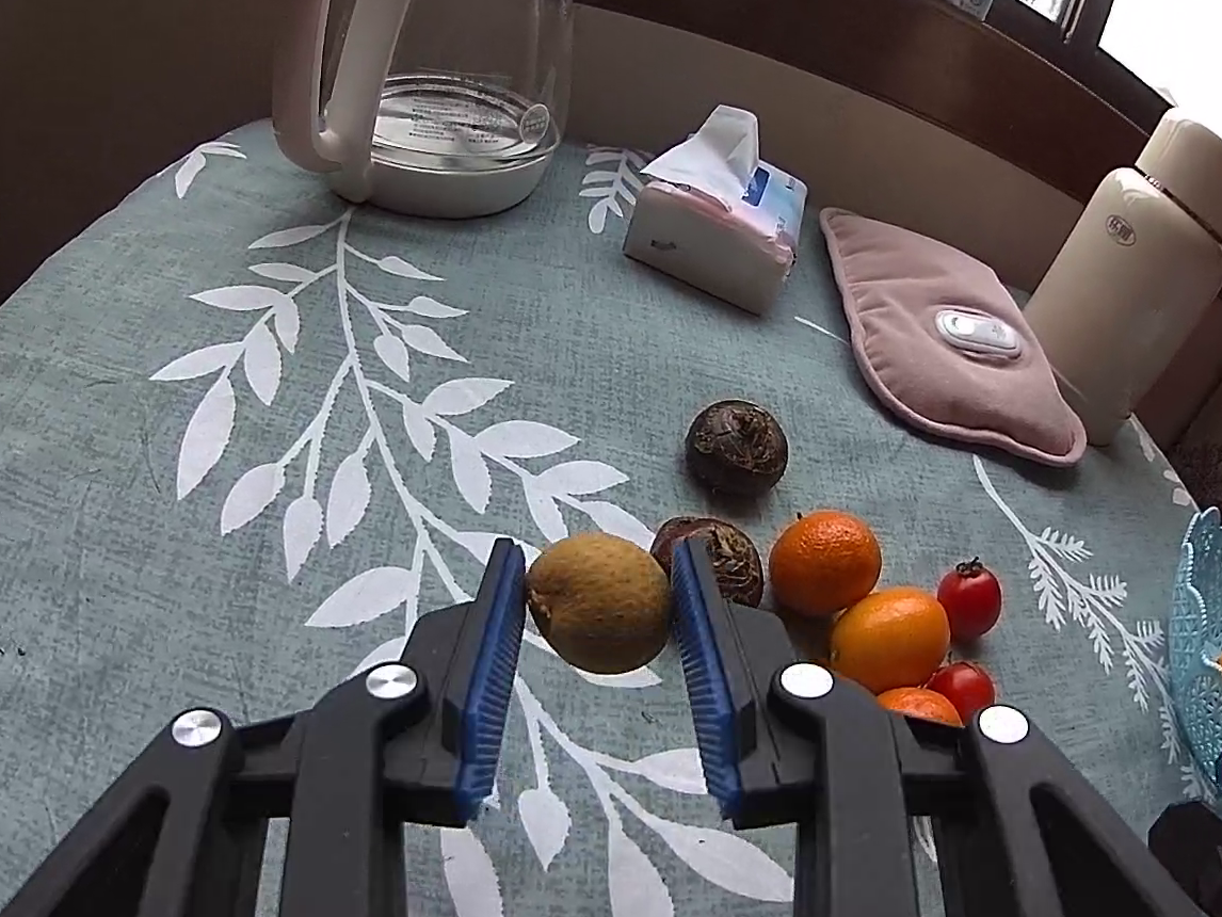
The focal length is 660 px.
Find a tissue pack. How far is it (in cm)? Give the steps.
Position in the image: (713, 222)
Endpoints: (647, 165), (798, 234)
Span in the image = √((798 − 647)² + (234 − 165)²) = 166 px
Physical span ≈ 9.5 cm
Depth = focal length × physical span ÷ span in the image = 660 × 9.5 ÷ 166 = 37.8 cm
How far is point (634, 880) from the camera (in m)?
0.137
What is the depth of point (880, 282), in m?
0.391
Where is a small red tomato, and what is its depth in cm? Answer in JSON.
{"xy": [968, 592], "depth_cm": 21.9}
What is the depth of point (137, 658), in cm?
13.7
